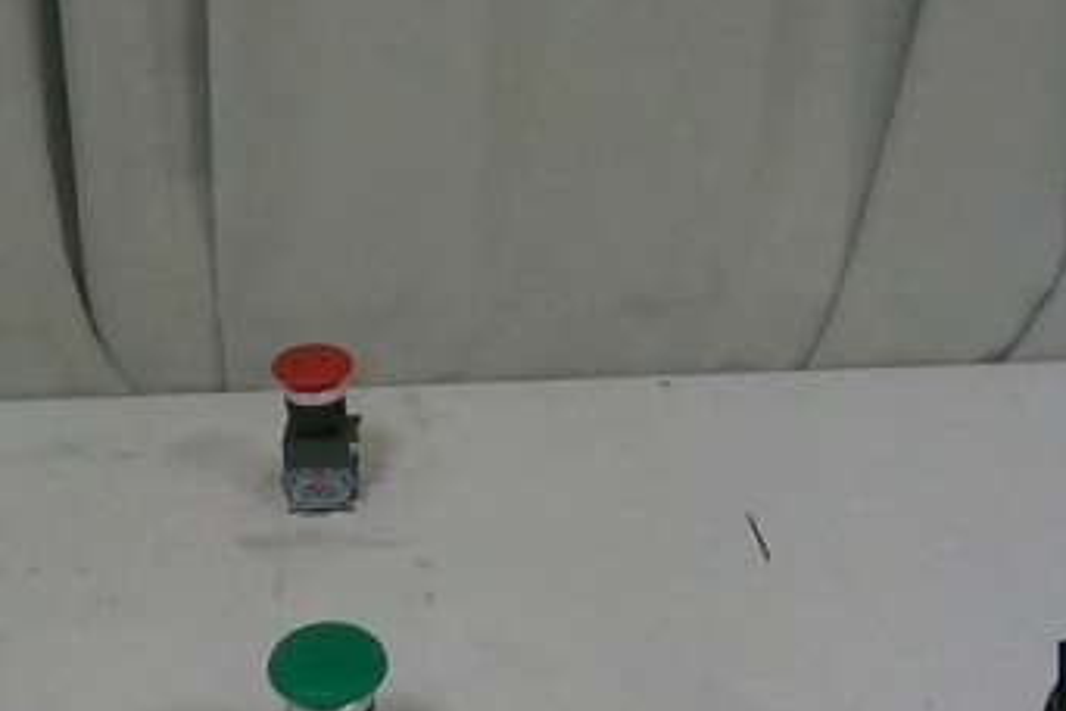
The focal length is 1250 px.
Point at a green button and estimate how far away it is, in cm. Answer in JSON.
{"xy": [328, 662], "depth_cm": 40.3}
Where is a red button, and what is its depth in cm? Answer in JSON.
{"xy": [310, 366], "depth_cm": 57.9}
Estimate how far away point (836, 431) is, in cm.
66.2
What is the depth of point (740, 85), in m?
0.607
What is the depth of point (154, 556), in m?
0.581
